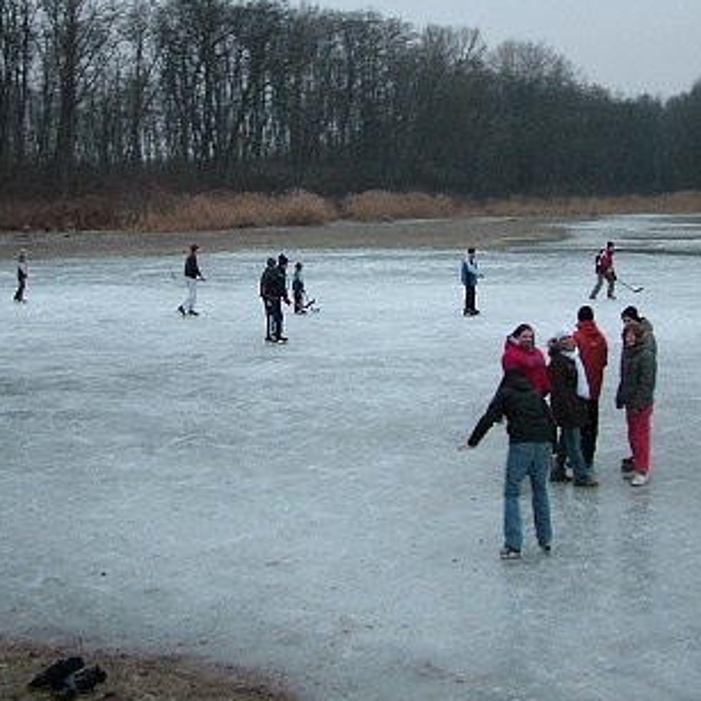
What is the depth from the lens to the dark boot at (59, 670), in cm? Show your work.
Edges: (31, 690), (81, 656)
True size across the line of sight ≈ 31.1 cm
Size in pixels = √((81 - 31)² + (690 - 656)²) = 60 px
Focal length ≈ 1020 px
Depth = focal length × true size / size in pixels = 1020 × 31.1 / 60 = 528.7 cm
